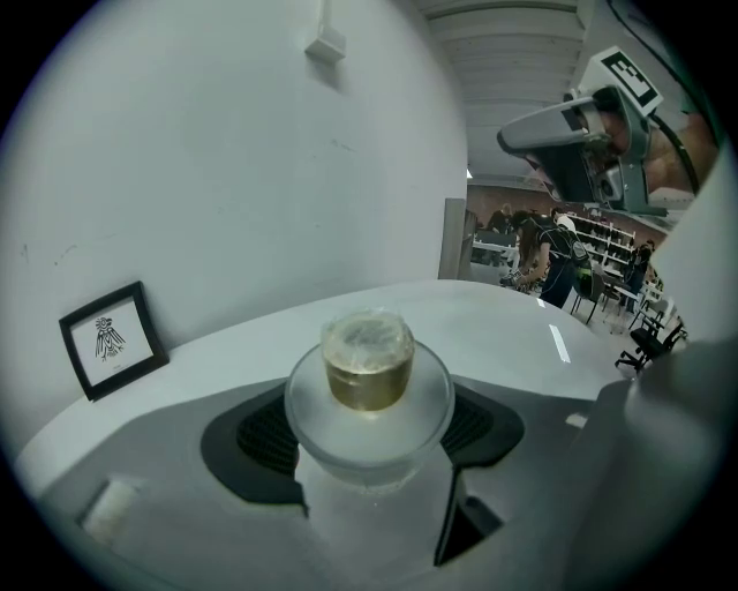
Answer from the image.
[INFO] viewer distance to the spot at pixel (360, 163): 0.39 m
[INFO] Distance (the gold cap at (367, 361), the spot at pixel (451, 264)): 1.30 m
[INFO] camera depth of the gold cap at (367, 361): 0.07 m
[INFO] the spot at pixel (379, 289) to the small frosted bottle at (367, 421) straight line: 0.32 m
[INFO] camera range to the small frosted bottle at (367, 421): 0.07 m
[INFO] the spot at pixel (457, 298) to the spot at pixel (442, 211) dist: 0.97 m
